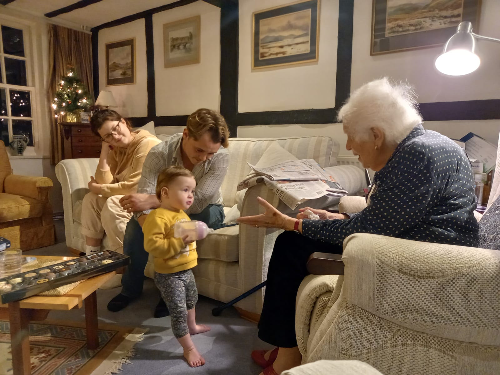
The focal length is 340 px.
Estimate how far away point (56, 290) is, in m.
1.237
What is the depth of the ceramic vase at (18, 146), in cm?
375.4
